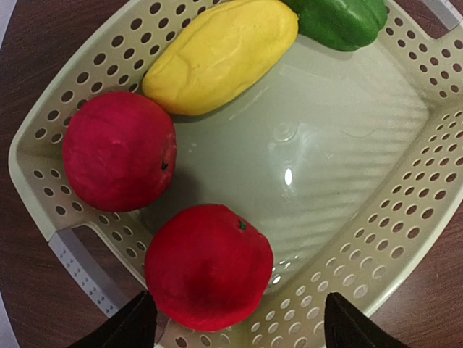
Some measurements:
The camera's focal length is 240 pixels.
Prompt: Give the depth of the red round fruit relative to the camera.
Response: 115 mm, roughly.

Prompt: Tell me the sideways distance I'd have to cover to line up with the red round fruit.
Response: About 16 mm left, I think.

